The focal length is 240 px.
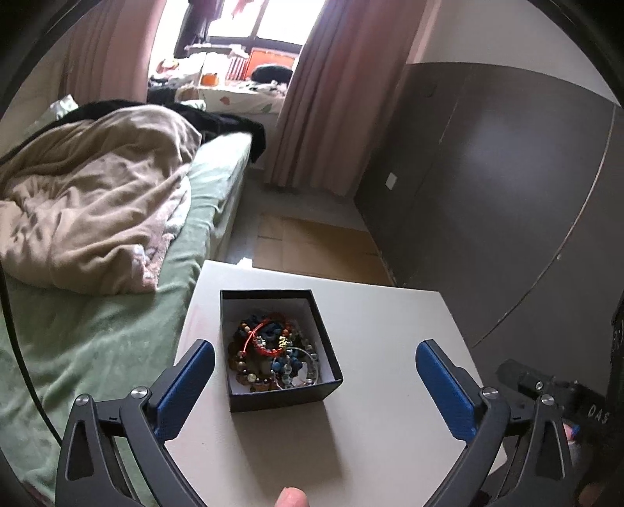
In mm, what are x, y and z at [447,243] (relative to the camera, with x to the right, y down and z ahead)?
(529, -109, 844)

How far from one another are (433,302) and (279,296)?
0.31 meters

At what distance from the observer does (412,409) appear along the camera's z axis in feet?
0.81

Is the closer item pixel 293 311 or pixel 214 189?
pixel 293 311

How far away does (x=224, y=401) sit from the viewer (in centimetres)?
20.5

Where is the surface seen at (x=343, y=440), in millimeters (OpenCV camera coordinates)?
(31, 177, 205)

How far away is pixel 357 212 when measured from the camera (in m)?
1.69

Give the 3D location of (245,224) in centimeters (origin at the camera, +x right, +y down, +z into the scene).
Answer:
(-36.1, -24.2, 121.0)

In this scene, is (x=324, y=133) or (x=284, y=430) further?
(x=324, y=133)

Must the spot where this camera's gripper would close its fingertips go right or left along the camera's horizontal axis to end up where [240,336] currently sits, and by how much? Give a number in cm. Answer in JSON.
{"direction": "left", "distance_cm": 7.4}

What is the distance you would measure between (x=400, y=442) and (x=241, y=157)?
931mm

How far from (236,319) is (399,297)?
280 mm

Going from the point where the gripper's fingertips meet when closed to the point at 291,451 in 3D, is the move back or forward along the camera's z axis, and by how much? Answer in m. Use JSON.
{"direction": "forward", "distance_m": 0.054}

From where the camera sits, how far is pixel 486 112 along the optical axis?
23.86 inches

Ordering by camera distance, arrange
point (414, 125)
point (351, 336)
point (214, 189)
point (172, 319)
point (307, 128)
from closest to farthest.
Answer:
1. point (172, 319)
2. point (351, 336)
3. point (214, 189)
4. point (414, 125)
5. point (307, 128)

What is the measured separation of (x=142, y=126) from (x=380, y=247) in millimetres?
1268

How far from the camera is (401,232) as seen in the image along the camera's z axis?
1166mm

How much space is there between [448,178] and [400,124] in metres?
0.63

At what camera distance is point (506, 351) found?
0.52m

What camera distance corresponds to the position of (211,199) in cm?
49.8

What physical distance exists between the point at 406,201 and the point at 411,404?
1.09 metres

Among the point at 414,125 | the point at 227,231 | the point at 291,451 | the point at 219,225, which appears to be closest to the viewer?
the point at 291,451

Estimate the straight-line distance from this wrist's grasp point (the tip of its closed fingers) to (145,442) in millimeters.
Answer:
102

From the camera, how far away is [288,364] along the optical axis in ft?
0.72

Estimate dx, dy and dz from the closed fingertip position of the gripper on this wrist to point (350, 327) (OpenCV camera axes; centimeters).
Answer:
(5.1, 4.5, 19.7)

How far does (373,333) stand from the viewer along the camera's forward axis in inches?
12.98

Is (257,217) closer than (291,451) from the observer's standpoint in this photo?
No
